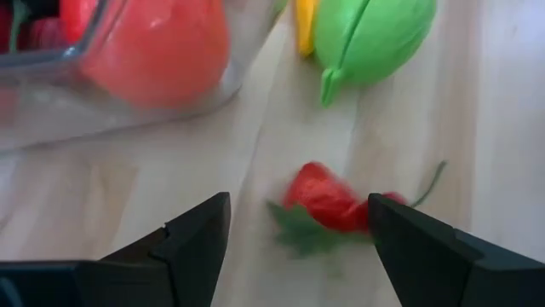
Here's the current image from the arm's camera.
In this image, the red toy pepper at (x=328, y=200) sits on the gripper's right.
